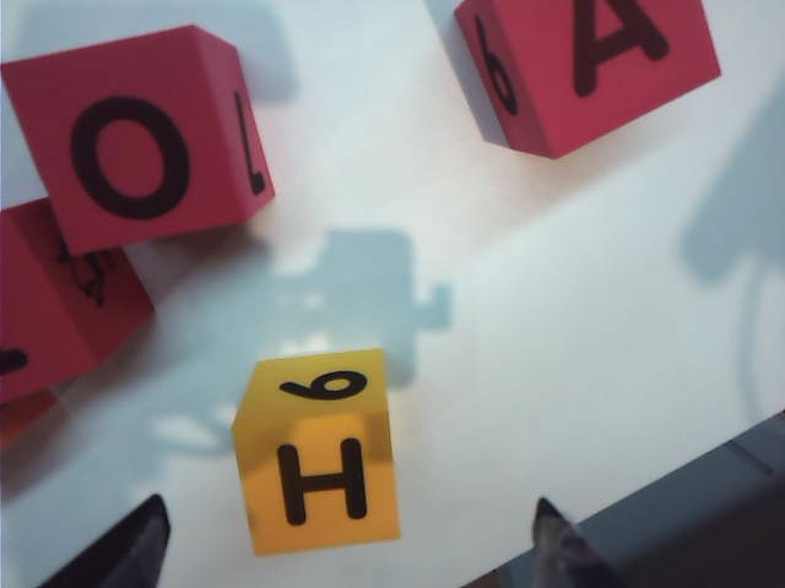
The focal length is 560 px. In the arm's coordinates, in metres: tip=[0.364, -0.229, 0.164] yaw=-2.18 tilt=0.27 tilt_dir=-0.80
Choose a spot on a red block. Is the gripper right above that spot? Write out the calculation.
Red block: pixel (137, 123)
Where the gripper would land: (363, 314)
Error right in the image ≈ -0.057 m
Error up in the image ≈ 0.066 m
Image right, in the arm's axes = (cos(yaw), sin(yaw)) = (cos(-2.18), sin(-2.18)) = (-0.572, -0.820)
Image up, in the arm's axes = (-sin(yaw), cos(yaw)) = (0.820, -0.572)
Move = error right · image right + error up · image up = -0.057 · (-0.572, -0.820) + 0.066 · (0.820, -0.572) = (0.087, 0.009) m
Goal = tip + move = (0.364, -0.229) + (0.087, 0.009) = (0.451, -0.220) m
Length of the move = √(0.087² + 0.009²) = 0.087 m
Lined up (within 0.02 m)? 0.087 ≥ 0.02, so no
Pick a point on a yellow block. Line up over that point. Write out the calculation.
Yellow block: pixel (312, 422)
Where the gripper would land: (363, 314)
Error right in the image ≈ -0.015 m
Error up in the image ≈ -0.021 m
Image right, in the arm's axes = (cos(yaw), sin(yaw)) = (cos(-2.18), sin(-2.18)) = (-0.572, -0.820)
Image up, in the arm's axes = (-sin(yaw), cos(yaw)) = (0.820, -0.572)
Move = error right · image right + error up · image up = -0.015 · (-0.572, -0.820) + (-0.021) · (0.820, -0.572) = (-0.009, 0.024) m
Goal = tip + move = (0.364, -0.229) + (-0.009, 0.024) = (0.355, -0.205) m
Length of the move = √((-0.009)² + 0.024²) = 0.026 m
Lined up to begin with (within 0.02 m)? 0.026 ≥ 0.02, so no
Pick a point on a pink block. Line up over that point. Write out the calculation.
Pink block: pixel (69, 309)
Where the gripper would land: (363, 314)
Error right in the image ≈ -0.082 m
Error up in the image ≈ 0.015 m
Image right, in the arm's axes = (cos(yaw), sin(yaw)) = (cos(-2.18), sin(-2.18)) = (-0.572, -0.820)
Image up, in the arm's axes = (-sin(yaw), cos(yaw)) = (0.820, -0.572)
Move = error right · image right + error up · image up = -0.082 · (-0.572, -0.820) + 0.015 · (0.820, -0.572) = (0.059, 0.059) m
Goal = tip + move = (0.364, -0.229) + (0.059, 0.059) = (0.423, -0.170) m
Length of the move = √(0.059² + 0.059²) = 0.083 m
Lined up to begin with (within 0.02 m)? 0.083 ≥ 0.02, so no
